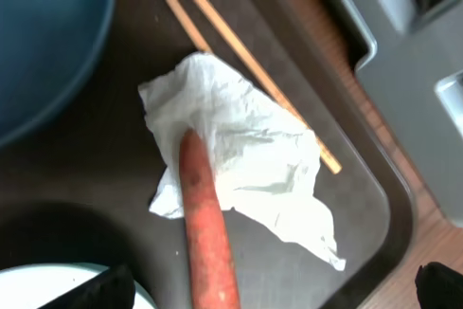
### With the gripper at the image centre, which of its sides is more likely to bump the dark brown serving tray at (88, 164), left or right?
left

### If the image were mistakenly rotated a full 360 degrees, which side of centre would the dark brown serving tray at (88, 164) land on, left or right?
left

